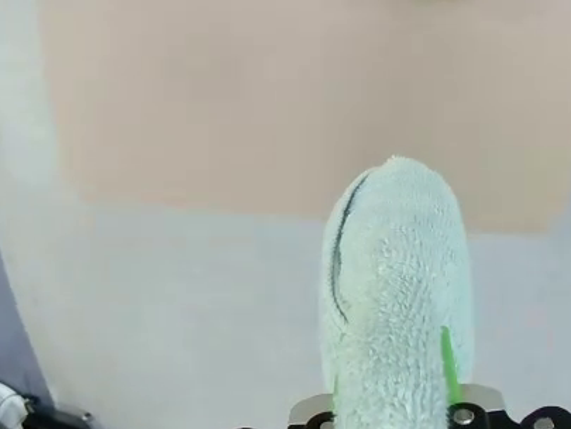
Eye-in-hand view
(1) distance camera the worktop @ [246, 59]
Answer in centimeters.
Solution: It's roughly 49.6 centimeters from the lens.
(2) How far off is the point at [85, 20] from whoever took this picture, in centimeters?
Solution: The point at [85, 20] sits about 50.3 centimeters away.
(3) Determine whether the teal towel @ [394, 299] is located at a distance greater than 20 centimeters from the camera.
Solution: no
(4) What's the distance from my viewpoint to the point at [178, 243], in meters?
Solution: 1.661 meters, roughly.
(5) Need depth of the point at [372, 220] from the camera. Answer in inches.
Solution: Somewhere near 6.4 inches.
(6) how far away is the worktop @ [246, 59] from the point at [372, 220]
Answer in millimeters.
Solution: Approximately 375 millimeters.
